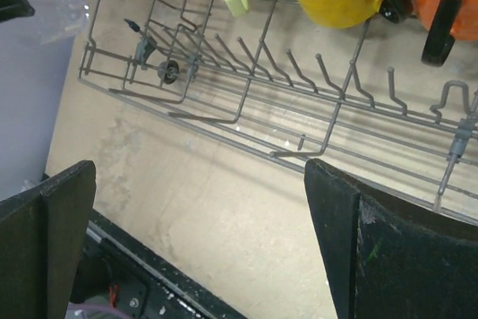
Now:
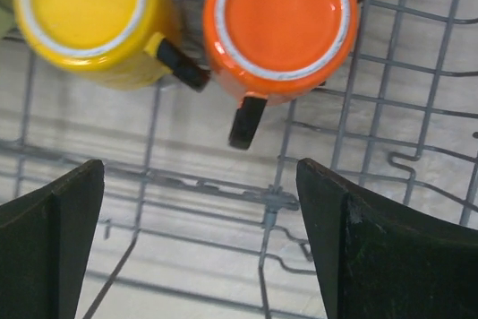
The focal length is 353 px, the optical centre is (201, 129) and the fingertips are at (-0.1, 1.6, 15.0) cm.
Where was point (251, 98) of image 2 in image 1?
out of view
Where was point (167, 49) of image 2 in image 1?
out of view
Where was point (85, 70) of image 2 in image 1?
out of view
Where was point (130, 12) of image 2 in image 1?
out of view
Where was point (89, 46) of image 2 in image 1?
out of view
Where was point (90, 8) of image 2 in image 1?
out of view
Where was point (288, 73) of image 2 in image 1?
out of view
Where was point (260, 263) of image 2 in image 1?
[439, 192]
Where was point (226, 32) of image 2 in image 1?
out of view
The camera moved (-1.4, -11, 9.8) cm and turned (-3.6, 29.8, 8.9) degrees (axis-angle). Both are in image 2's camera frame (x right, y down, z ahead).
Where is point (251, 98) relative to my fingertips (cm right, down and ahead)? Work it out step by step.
Same point in image 1: out of view, so can't triangulate
Estimated depth ≈ 19.5 cm
Right of the camera = (x − centre x) × depth / focal length = (251 − 201) × 19.5 / 353 = 2.8 cm
Down from the camera = (y − centre y) × depth / focal length = (98 − 129) × 19.5 / 353 = -1.7 cm
Offset = (right, down, depth) − fingertips = (2.8, -1.7, 19.5) − (-0.1, 1.6, 15.0) = (2.9, -3.3, 4.5) cm
Between the fingers? no
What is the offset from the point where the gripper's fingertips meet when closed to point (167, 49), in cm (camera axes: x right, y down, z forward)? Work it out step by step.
Same point in image 1: out of view, so can't triangulate
Estimated depth ≈ 20.3 cm
Right of the camera = (x − centre x) × depth / focal length = (167 − 201) × 20.3 / 353 = -2.0 cm
Down from the camera = (y − centre y) × depth / focal length = (49 − 129) × 20.3 / 353 = -4.6 cm
Offset = (right, down, depth) − fingertips = (-2.0, -4.6, 20.3) − (-0.1, 1.6, 15.0) = (-1.9, -6.2, 5.3) cm
Between the fingers? no
